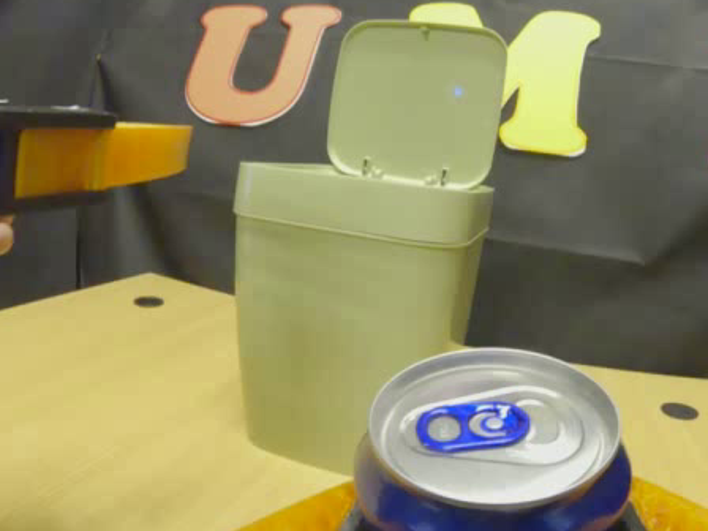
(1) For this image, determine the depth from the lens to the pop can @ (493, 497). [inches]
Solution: 3.2
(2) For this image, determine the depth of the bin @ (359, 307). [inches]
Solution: 15.9
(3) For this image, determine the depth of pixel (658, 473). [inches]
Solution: 16.8
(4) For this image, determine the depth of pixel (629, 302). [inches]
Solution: 29.1
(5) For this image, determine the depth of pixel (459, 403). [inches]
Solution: 4.1
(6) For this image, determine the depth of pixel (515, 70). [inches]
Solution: 31.0
